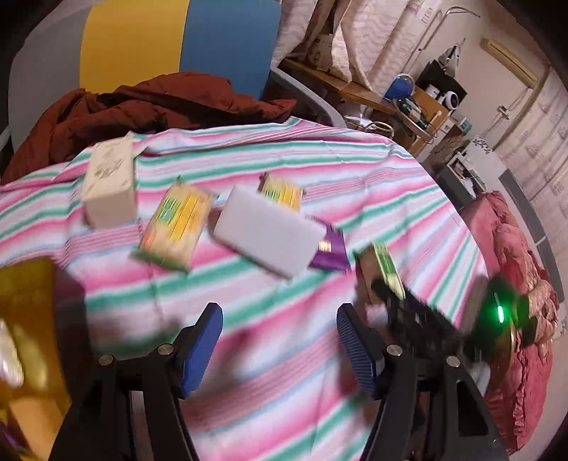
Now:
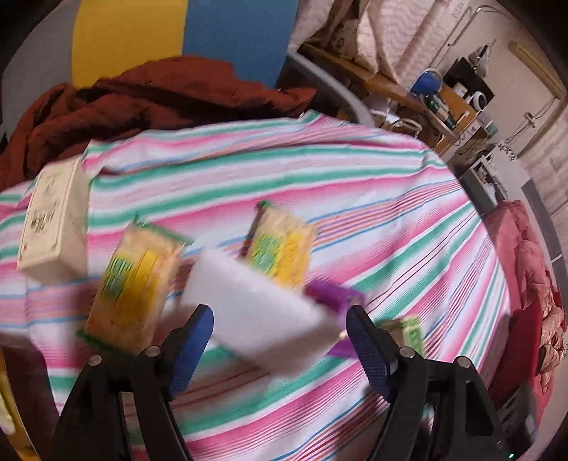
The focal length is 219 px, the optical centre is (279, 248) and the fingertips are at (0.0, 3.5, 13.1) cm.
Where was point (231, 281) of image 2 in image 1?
[254, 202]
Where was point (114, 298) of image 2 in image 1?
[167, 222]
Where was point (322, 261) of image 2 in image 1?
[309, 210]
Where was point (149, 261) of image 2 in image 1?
[192, 202]
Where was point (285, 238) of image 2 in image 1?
[283, 190]
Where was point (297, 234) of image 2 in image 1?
[291, 188]
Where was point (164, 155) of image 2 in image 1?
[191, 143]
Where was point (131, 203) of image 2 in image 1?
[169, 174]
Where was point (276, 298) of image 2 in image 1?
[287, 215]
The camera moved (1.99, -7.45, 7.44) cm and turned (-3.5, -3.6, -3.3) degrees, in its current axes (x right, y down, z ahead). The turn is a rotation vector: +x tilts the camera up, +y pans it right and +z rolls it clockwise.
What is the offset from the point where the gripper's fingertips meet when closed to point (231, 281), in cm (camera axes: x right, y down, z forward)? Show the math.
In image 1: (254, 202)
Lens distortion: small
With the camera's turn undone = (254, 202) rotated by (3.5, 3.6, 3.3) degrees = (271, 187)
Shift in y = 187 - 281 = -94 px
Pixels from centre = 187 - 248 = -61 px
Depth = (focal length * move down - pixels from centre * move ahead) / shift = (219 * (-7.45) - (-61) * 7.44) / (-94) = (-1631.55 - (-453.84)) / (-94) = -1177.71 / (-94) = 12.5 cm
Right of the camera = (x - centre x) * depth / focal length = (231 - 279) * 12.5 / 219 = -2.7 cm
Down from the camera = (y - centre y) * depth / focal length = (281 - 248) * 12.5 / 219 = 1.9 cm
Offset = (right, down, depth) - fingertips = (-2.7, 1.9, 12.5) - (0.0, 3.5, 13.1) = (-2.7, -1.6, -0.6) cm
Would the fingertips close on that exact spot? maybe
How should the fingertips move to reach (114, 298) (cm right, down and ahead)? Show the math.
In image 1: (167, 222)
Lens distortion: too large to triangulate
Depth by eye ≈ 11.4 cm
Right of the camera ≈ -11.0 cm
Down from the camera ≈ 3.3 cm
Offset = (right, down, depth) - fingertips = (-11.0, 3.3, 11.4) - (0.0, 3.5, 13.1) = (-11.0, -0.2, -1.7) cm
Would the fingertips close on that exact spot? no
